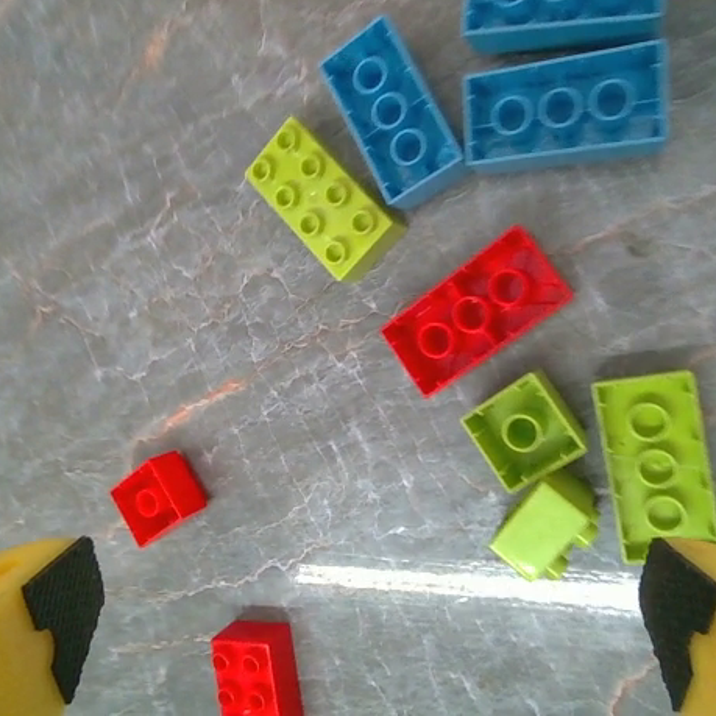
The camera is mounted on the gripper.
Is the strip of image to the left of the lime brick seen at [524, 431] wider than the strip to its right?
yes

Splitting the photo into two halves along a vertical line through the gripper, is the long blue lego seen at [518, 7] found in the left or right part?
right

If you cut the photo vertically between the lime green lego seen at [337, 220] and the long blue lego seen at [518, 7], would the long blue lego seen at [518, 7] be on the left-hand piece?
no

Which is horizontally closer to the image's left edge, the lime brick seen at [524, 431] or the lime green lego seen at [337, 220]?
the lime green lego

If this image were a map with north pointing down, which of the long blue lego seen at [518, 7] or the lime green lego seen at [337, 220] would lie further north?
the lime green lego

